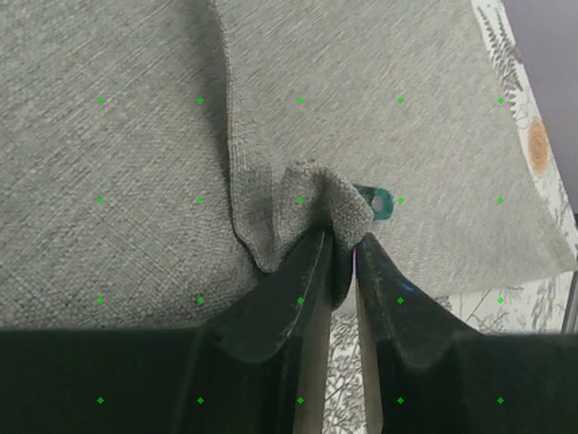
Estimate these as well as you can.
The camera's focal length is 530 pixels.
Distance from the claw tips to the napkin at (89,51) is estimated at 8 cm.
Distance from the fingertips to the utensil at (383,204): 6 cm.
